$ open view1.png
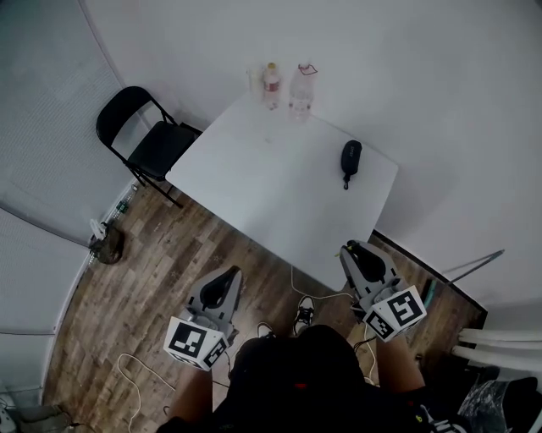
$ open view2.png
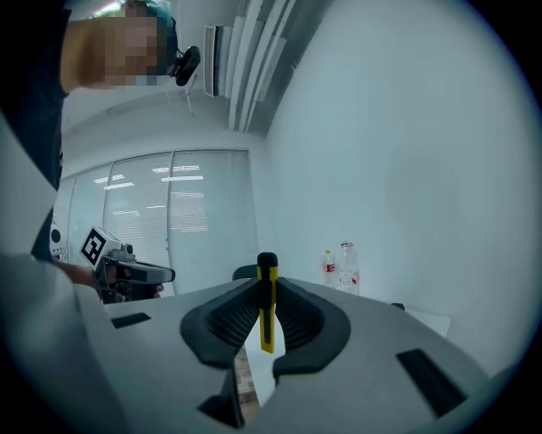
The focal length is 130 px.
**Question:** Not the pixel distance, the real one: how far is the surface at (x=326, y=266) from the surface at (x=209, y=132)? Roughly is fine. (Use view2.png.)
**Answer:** 2.3 metres

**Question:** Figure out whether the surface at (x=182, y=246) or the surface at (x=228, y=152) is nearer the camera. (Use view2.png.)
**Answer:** the surface at (x=182, y=246)

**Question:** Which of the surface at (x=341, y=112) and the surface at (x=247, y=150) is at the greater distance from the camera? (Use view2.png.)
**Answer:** the surface at (x=247, y=150)

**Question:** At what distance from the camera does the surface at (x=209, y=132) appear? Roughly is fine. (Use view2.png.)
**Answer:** 1.7 metres

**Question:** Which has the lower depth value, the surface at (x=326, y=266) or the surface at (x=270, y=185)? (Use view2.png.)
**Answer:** the surface at (x=326, y=266)

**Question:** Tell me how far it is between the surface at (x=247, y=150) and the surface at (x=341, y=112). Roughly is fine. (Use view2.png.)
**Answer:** 1.5 metres

